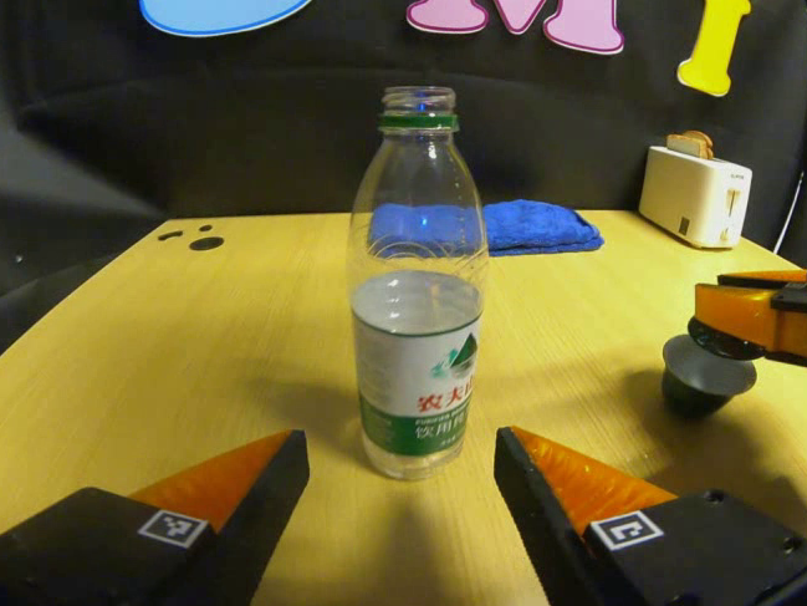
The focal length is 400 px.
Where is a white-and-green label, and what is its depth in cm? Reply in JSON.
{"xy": [413, 368], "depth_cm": 15.8}
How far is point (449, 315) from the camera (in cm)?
15.0
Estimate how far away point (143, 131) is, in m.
0.468
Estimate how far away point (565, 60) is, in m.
0.487
